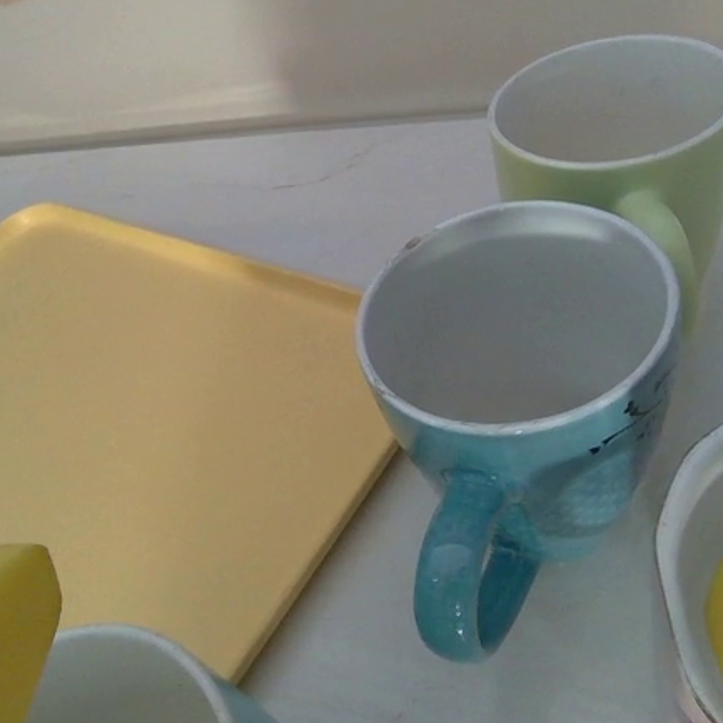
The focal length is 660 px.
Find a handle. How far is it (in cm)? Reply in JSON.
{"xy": [466, 600], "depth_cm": 14.3}
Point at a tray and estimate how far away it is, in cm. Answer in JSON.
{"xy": [132, 399], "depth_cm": 33.2}
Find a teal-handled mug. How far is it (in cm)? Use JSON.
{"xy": [518, 329], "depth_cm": 21.7}
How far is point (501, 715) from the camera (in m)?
0.197
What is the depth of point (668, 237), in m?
0.182
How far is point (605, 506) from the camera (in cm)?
18.0
